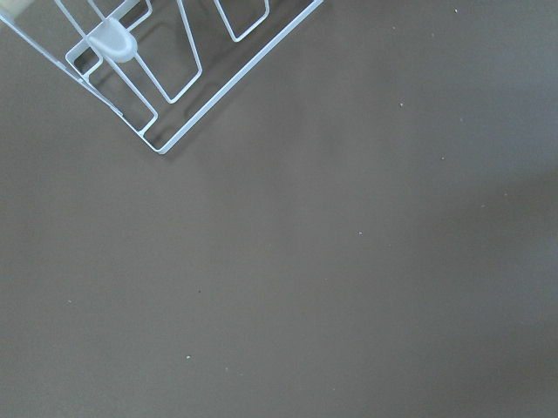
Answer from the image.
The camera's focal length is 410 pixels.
> please estimate depth for point 271,168
About 39.2 cm
> How far is it from point 494,347 over to point 309,216?
About 21.7 cm
> Does point 497,224 fall at a range of less than 20 cm from the camera? (yes/no)
No
> I want to know how far point 384,38 is from the camera.
About 39.9 cm
> Please report the distance between the lens and point 530,65.
About 39.9 cm
> From the camera, how far is point 119,108?
About 39.3 cm
